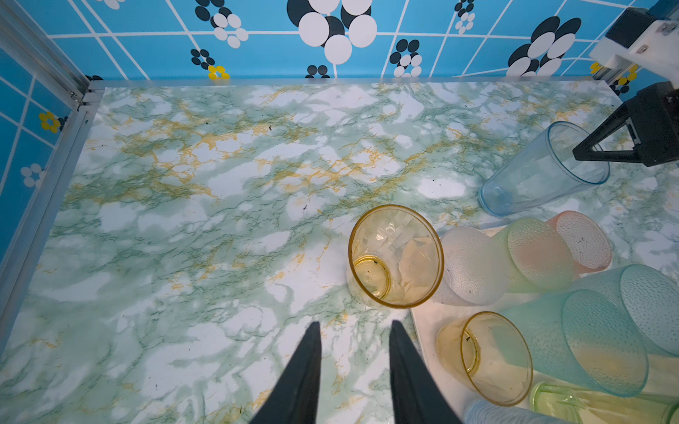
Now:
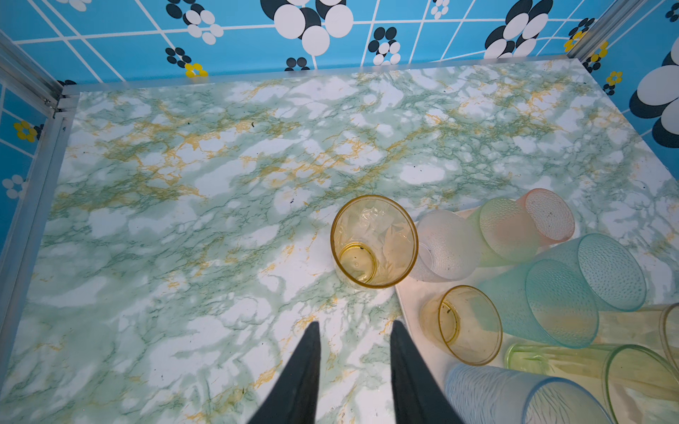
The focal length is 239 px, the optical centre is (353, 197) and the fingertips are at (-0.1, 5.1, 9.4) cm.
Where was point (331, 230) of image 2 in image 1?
[348, 240]
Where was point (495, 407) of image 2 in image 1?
out of view
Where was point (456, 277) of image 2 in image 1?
[481, 301]
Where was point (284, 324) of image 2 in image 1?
[289, 338]
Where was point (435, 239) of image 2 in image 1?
[455, 258]
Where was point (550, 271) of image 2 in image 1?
[587, 303]
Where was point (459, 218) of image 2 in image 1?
[485, 237]
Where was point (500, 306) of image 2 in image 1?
[529, 339]
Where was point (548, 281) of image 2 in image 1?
[584, 314]
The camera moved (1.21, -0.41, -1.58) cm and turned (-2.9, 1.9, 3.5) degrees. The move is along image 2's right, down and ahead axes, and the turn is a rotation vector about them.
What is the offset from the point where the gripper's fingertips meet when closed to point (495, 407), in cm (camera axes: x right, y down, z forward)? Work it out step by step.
Match in image 1: out of view, so can't triangulate
Depth ≈ 20.5 cm
Right of the camera ≈ 12.1 cm
Down from the camera ≈ 17.0 cm
Offset = (right, down, depth) - fingertips = (12.1, 17.0, 20.5) - (-0.1, 5.1, 9.4) = (12.2, 11.9, 11.1) cm
Would the fingertips close on that exact spot? no
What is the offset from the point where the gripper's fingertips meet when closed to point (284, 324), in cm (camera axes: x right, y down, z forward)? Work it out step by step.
Match in image 1: (289, 338)
Lens distortion: small
Corrected for the turn = (289, 338) rotated by (2.9, -1.9, -3.5) degrees = (291, 327)
Shift in x = 291 - 284 = 7 px, too small to triangulate
Depth ≈ 30.6 cm
Right of the camera ≈ -9.0 cm
Down from the camera ≈ 15.4 cm
Offset = (right, down, depth) - fingertips = (-9.0, 15.4, 30.6) - (-0.1, 5.1, 9.4) = (-8.9, 10.3, 21.2) cm
Would the fingertips close on that exact spot? no
